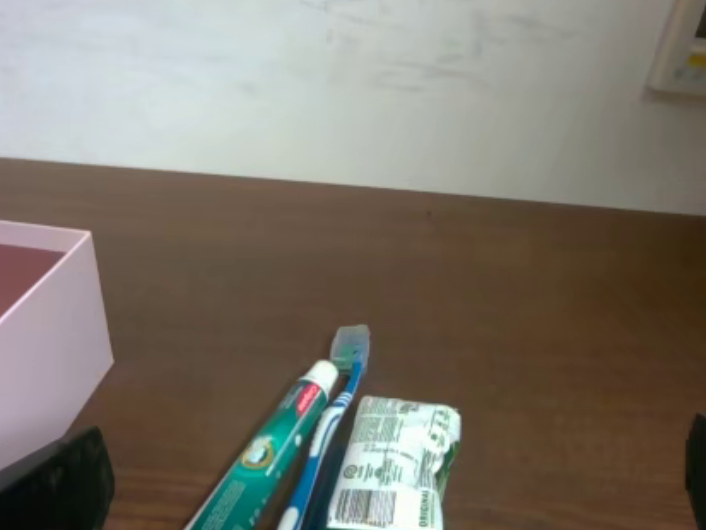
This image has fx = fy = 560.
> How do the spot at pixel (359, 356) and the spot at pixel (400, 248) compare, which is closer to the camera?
spot at pixel (359, 356)
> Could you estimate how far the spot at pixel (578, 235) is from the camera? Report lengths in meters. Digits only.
0.573
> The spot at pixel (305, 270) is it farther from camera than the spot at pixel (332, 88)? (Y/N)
N
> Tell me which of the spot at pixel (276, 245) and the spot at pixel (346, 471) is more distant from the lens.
spot at pixel (276, 245)
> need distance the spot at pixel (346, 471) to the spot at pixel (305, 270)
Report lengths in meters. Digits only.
0.227
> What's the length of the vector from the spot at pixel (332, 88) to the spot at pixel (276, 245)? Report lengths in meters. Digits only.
0.187
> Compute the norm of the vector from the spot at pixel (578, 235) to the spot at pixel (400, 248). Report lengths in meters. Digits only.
0.203
